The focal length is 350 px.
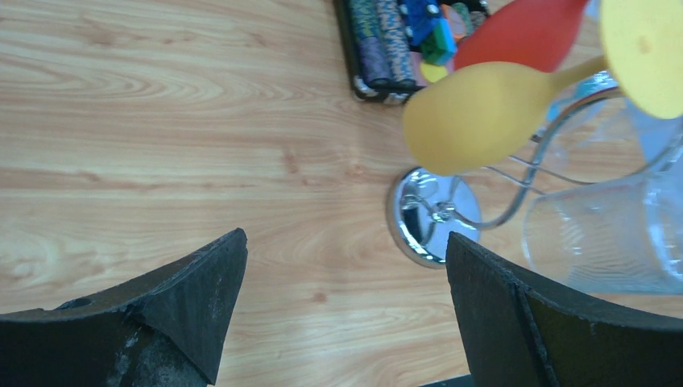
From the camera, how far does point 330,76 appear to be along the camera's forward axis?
504 mm

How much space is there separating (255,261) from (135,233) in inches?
4.93

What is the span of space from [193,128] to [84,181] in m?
0.123

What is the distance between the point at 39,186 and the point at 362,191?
0.346 m

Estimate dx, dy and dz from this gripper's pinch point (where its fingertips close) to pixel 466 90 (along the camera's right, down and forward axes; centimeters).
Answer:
(8.2, -9.0, 8.7)

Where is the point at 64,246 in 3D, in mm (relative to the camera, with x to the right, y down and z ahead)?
(-272, 48, 330)

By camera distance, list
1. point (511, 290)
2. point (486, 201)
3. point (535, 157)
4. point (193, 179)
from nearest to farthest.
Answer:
point (511, 290)
point (535, 157)
point (193, 179)
point (486, 201)

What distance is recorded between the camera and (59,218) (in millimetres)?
335

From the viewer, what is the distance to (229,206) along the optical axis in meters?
0.398

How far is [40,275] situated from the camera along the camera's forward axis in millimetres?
318

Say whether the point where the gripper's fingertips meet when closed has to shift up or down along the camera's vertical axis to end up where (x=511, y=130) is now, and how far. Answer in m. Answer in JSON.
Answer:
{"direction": "up", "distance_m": 0.062}

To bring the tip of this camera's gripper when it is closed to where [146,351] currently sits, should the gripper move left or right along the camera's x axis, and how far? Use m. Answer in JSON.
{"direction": "left", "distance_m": 0.043}

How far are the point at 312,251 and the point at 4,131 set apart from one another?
33.3 cm

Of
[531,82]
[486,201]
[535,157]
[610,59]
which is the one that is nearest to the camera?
[610,59]

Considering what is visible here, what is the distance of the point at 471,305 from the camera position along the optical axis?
119 mm

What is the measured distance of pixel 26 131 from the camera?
0.346 metres

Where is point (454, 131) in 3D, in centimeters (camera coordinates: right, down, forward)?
(7.5, -4.6, 24.5)

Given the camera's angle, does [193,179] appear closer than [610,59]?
No

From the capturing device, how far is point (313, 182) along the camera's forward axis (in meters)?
0.445

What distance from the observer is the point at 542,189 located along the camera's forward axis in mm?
600

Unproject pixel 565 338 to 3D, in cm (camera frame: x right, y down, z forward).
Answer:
(4.3, 2.8, 6.8)

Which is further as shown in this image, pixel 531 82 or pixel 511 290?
pixel 531 82

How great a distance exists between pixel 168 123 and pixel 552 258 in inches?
15.85

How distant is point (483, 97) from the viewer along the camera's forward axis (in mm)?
231

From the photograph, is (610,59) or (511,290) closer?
(511,290)

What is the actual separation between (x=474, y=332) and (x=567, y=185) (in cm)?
62.7

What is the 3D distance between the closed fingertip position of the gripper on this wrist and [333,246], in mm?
285
